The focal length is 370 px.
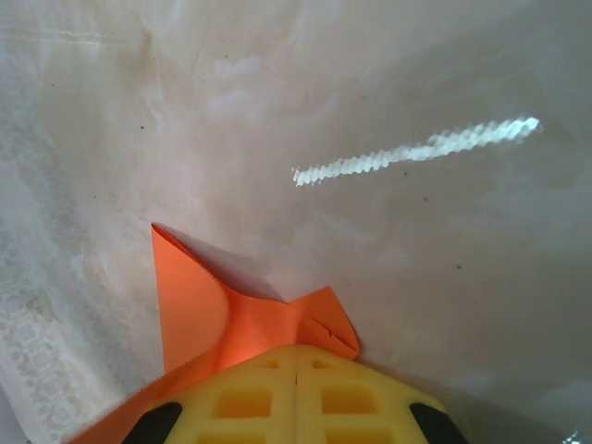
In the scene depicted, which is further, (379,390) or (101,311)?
(101,311)

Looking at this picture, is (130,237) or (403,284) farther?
(130,237)

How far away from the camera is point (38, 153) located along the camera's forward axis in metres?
0.163

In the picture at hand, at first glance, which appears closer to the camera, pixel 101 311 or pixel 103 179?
pixel 103 179

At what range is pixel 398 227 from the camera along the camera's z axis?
0.218 feet

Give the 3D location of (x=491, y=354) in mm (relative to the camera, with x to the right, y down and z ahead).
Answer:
(34, 23, 63)

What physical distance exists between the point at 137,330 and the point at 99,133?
0.277 feet

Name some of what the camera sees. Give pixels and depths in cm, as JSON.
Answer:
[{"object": "crumpled paper", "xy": [190, 296], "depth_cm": 11.3}]

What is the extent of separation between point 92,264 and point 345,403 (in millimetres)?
140

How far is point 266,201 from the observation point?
3.34 inches

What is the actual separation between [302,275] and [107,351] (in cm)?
15.8

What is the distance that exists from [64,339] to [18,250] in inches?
2.62

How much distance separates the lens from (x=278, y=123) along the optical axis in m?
0.076

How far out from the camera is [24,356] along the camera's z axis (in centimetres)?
36.4

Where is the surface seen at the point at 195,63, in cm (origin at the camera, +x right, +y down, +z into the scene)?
(-2.4, -3.8, 8.5)

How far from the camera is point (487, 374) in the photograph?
65 millimetres

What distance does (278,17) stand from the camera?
6.8 centimetres

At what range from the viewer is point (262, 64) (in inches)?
2.89
